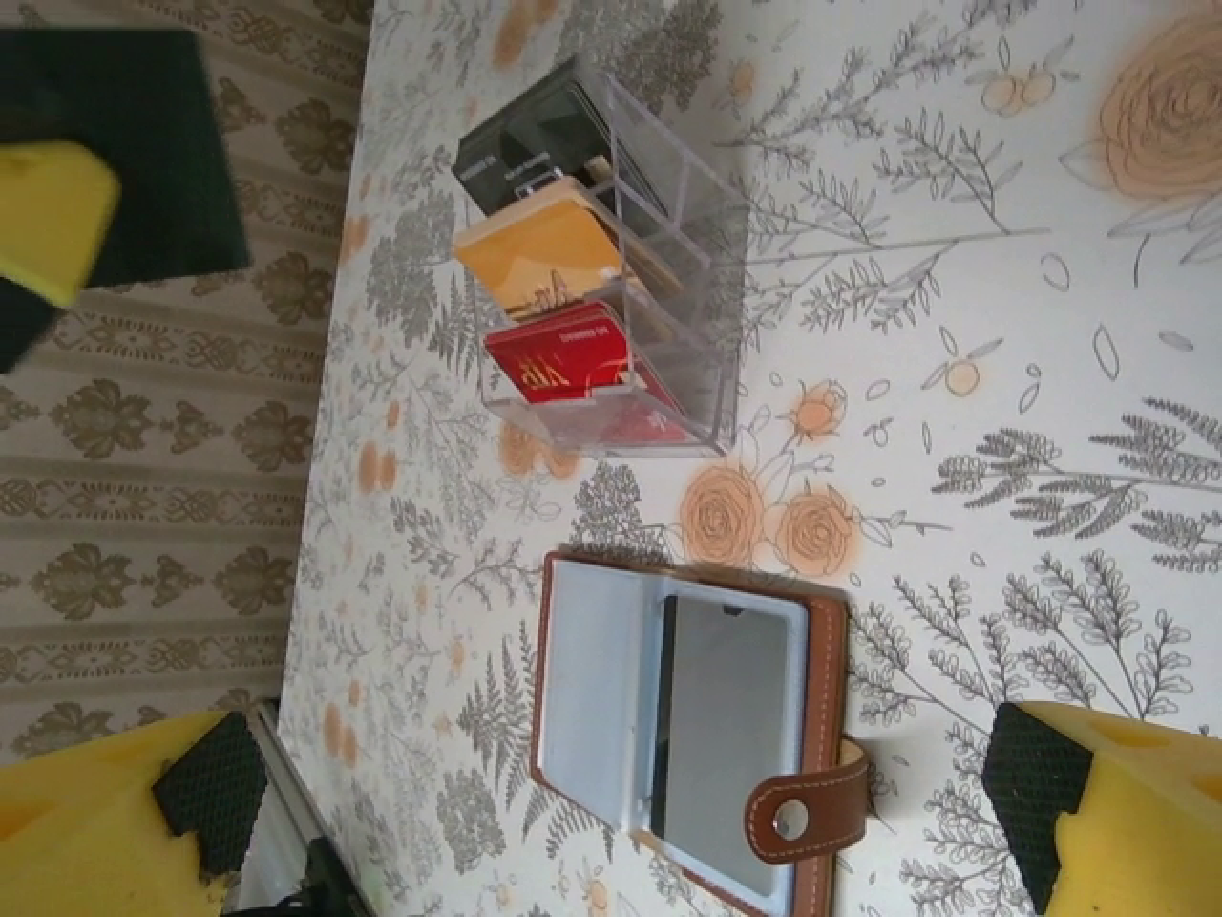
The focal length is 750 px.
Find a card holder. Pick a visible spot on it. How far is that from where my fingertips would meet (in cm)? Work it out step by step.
Where the fingertips would meet: at (626, 742), depth: about 9.3 cm
Card holder: at (799, 812), depth: about 19.1 cm
Ahead = object depth - fingertip depth = 19.1 - 9.3 = 9.8 cm
Right of the fingertips: about 4.6 cm
Down from the fingertips: about 5.6 cm
Total distance = sqrt(ahead^2 + right^2 + down^2) = sqrt(9.8^2 + 4.6^2 + 5.6^2) = 12.2 cm
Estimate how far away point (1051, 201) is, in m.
0.187
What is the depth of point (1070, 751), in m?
0.078
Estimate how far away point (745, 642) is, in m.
0.239
